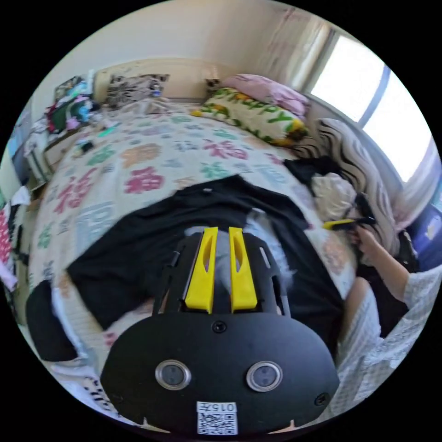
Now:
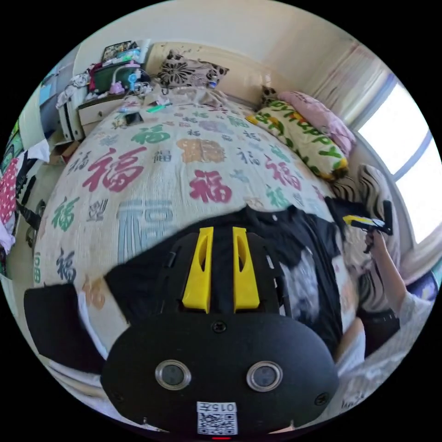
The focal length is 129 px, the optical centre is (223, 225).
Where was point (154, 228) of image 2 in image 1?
[99, 225]
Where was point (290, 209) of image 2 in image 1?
[228, 178]
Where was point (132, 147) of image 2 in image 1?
[86, 170]
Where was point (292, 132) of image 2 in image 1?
[238, 112]
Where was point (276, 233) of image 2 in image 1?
[210, 201]
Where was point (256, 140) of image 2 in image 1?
[197, 130]
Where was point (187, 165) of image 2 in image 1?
[126, 169]
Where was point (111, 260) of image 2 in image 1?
[72, 257]
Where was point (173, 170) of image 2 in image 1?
[114, 177]
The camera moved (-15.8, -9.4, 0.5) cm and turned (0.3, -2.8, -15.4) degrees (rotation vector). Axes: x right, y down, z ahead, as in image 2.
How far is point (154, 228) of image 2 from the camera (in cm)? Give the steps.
Match in image 1: (99, 225)
Lens distortion: too large to triangulate
Depth by eye ≈ 26.1 cm
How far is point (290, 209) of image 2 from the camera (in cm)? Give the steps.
Match in image 1: (228, 178)
Lens distortion: too large to triangulate
Depth by eye ≈ 43.1 cm
